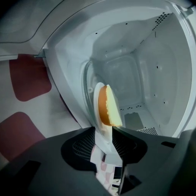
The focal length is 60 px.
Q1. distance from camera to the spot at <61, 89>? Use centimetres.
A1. 8.0 centimetres

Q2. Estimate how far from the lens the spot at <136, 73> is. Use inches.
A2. 9.4 inches

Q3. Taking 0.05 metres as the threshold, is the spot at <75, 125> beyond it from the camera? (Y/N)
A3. Y

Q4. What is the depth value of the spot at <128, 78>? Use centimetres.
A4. 25.8 centimetres

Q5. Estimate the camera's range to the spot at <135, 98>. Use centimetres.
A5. 28.9 centimetres

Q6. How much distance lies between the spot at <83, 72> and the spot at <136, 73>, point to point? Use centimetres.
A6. 27.0 centimetres

